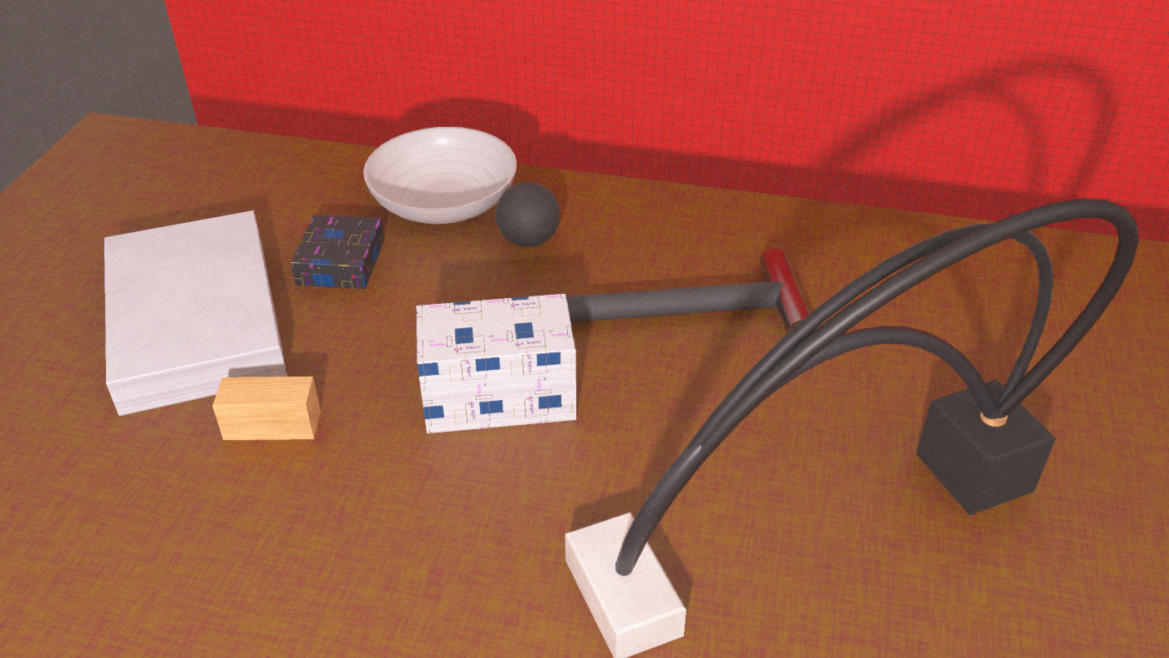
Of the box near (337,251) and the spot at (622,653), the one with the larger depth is the box near (337,251).
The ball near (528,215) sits 110.2 centimetres from the camera.
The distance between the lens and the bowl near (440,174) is 124.4 centimetres.
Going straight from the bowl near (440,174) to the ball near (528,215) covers 18.7 centimetres.
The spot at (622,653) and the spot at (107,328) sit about 55.4 centimetres from each other.
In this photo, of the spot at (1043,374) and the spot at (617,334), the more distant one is the spot at (617,334).
